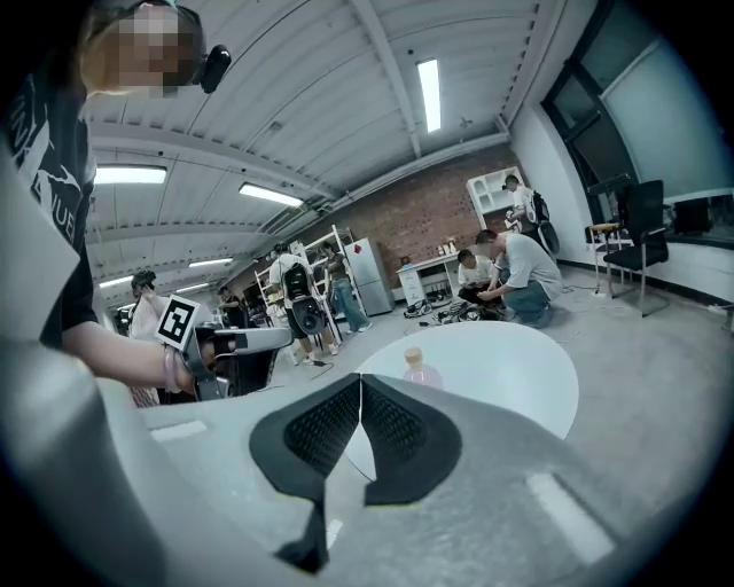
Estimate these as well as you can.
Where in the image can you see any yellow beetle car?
Not visible
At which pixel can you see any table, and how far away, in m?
<516, 368>, 0.25 meters
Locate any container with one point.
<421, 368>
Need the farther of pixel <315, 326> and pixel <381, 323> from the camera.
Pixel <381, 323>
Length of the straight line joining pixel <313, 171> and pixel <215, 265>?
4.33 meters
